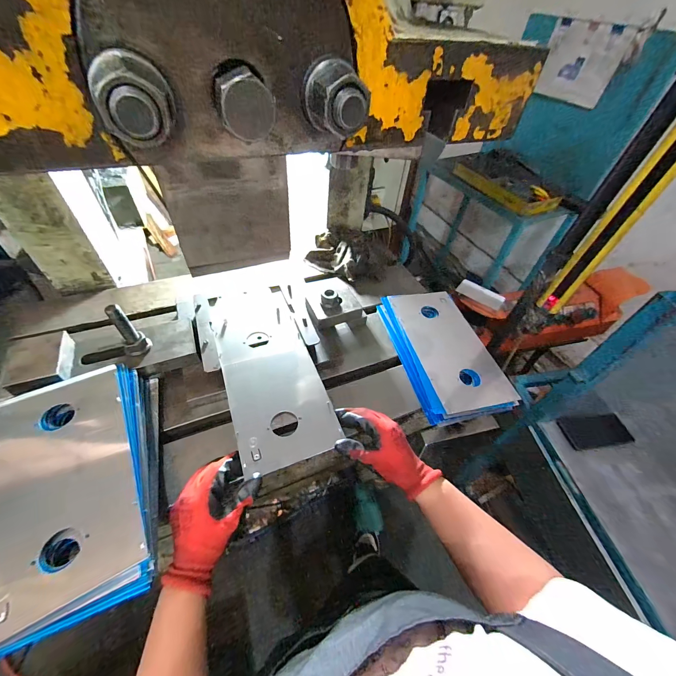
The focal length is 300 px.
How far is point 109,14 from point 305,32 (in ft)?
0.31

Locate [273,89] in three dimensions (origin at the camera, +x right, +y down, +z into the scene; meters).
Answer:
(-0.039, -0.149, 0.182)

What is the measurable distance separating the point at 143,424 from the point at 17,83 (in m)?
0.41

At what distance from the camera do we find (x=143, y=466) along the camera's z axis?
15.80 inches

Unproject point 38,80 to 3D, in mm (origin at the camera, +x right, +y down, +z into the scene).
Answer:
(-143, -123, 144)

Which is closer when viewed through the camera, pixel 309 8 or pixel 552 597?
pixel 309 8

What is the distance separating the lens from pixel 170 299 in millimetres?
679

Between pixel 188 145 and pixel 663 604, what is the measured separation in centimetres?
96.6

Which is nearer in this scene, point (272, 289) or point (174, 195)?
point (174, 195)

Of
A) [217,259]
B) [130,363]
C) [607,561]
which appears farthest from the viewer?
[607,561]

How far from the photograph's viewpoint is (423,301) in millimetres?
684

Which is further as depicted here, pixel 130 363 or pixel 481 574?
pixel 130 363

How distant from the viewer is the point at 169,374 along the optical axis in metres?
0.52

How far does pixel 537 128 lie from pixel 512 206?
36.7 cm

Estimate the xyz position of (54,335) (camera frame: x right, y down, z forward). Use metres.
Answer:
(-0.447, -0.004, 0.478)

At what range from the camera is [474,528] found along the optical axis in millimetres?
386

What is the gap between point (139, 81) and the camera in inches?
5.39

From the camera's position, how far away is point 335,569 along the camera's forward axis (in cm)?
47.5

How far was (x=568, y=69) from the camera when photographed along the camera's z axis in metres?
1.13

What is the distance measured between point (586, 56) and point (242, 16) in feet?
5.04

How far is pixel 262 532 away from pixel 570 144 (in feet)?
5.57

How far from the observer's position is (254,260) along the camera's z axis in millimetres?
487

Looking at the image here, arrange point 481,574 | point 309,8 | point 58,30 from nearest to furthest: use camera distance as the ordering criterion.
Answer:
1. point 58,30
2. point 309,8
3. point 481,574
